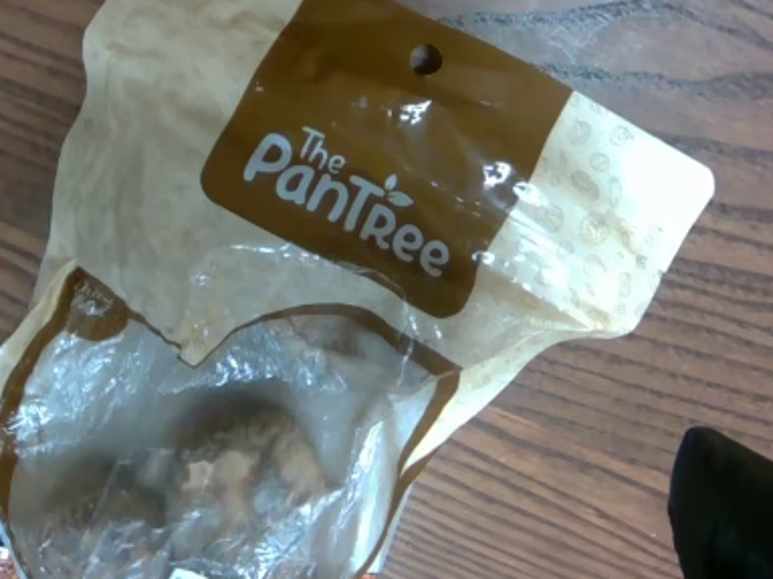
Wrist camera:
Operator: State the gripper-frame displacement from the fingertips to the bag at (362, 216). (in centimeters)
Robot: Right by 1.0 cm, up by 0.7 cm, forward by 7.0 cm
